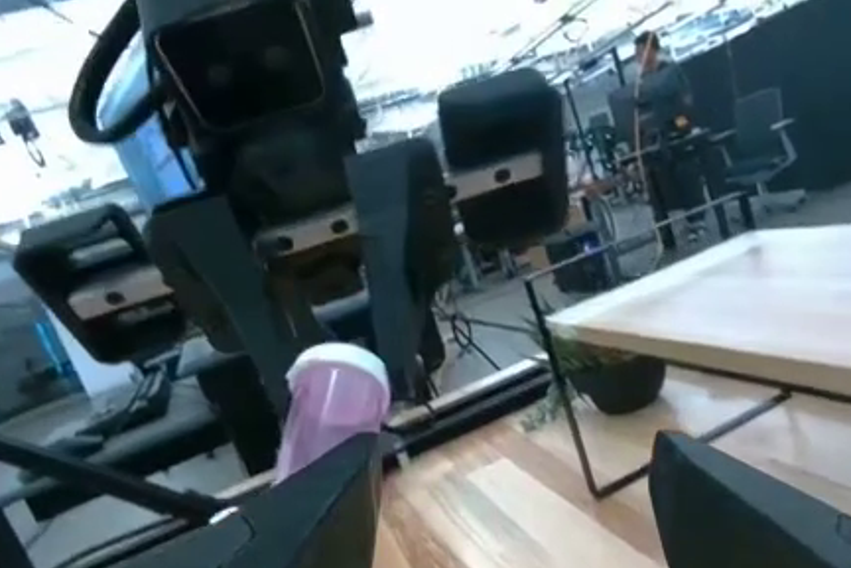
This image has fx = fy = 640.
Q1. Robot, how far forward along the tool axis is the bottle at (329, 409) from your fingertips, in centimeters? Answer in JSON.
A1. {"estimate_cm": 4.5}

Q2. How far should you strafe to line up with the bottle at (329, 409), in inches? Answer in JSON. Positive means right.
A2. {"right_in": -1.7}

